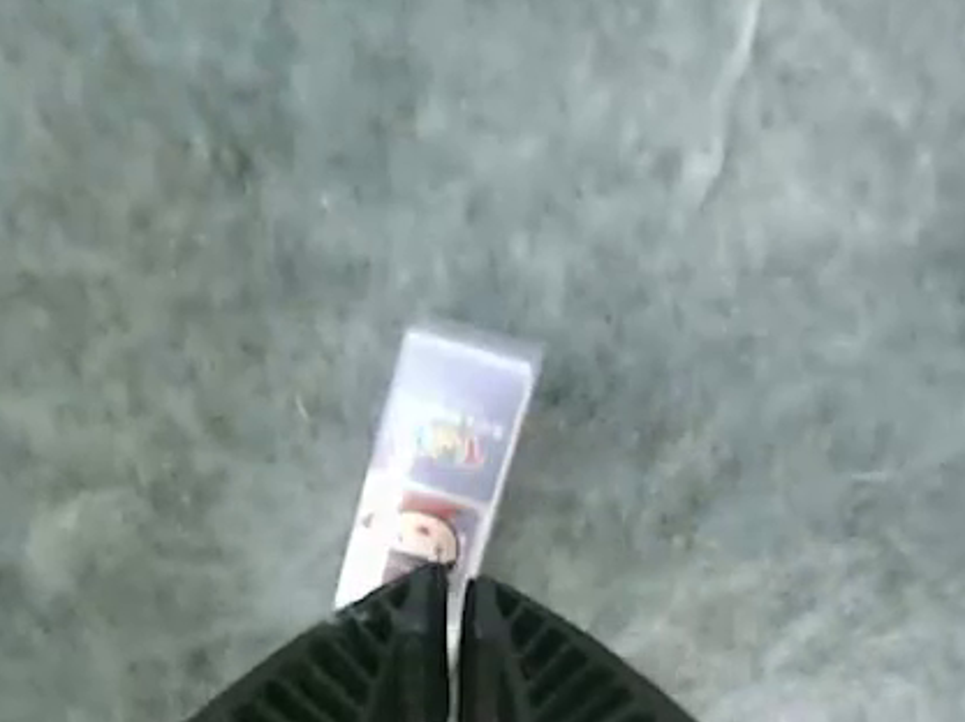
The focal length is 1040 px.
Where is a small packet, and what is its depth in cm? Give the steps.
Pixel: (461, 382)
Opposite edges: (369, 471), (496, 507)
Size in the image = √((496 − 369)² + (507 − 471)²) = 132 px
Real size ≈ 1.7 cm
Distance = focal length × real size / size in the image = 1040 × 1.7 / 132 = 13.4 cm
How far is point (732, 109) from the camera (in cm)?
12.6
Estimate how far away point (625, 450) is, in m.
0.136
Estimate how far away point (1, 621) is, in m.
0.146
